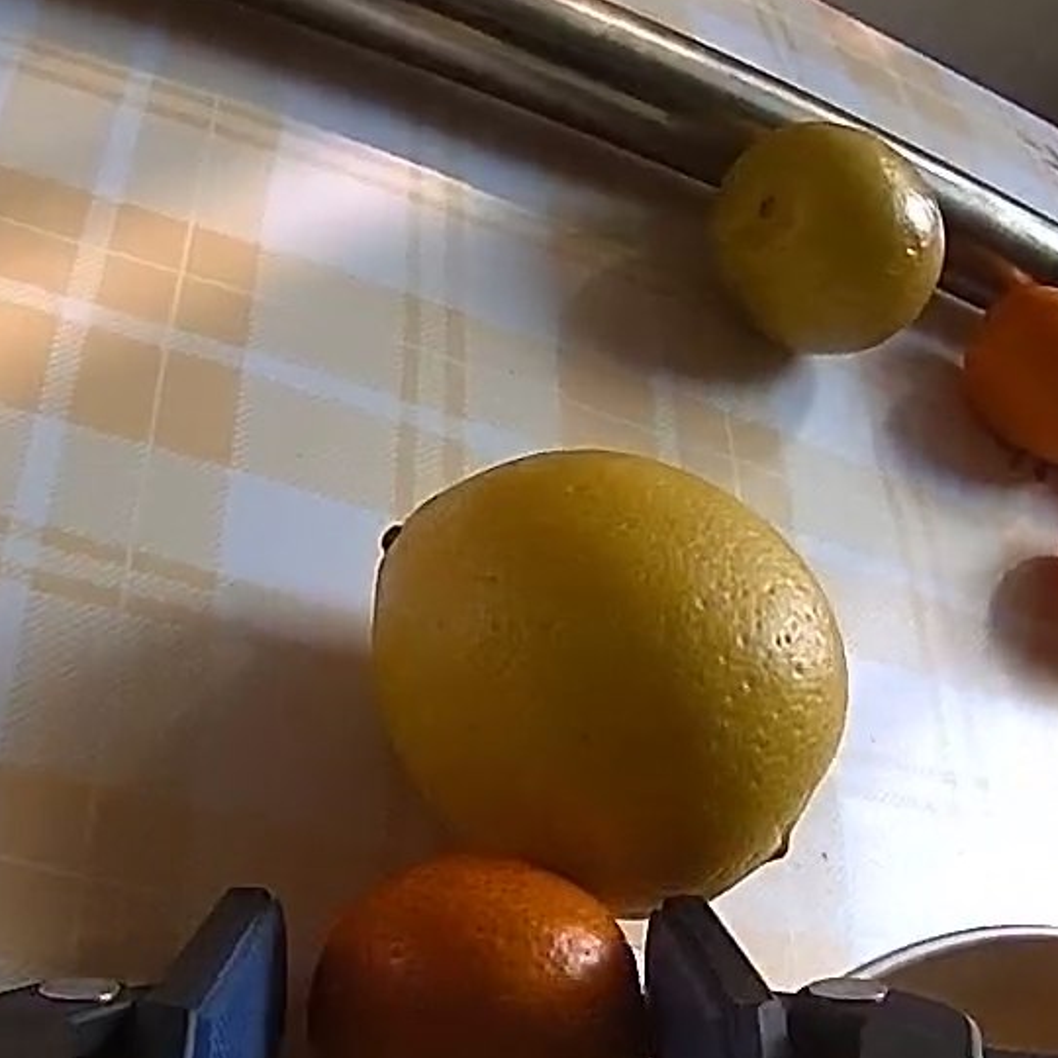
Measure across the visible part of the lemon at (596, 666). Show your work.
Real span ≈ 6.0 cm
Endpoints: (378, 572), (828, 766)
Span in pixels = √((828 - 378)² + (766 - 572)²) = 490 px
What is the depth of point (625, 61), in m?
0.286
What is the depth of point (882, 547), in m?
0.276
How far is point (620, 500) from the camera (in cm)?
17.2
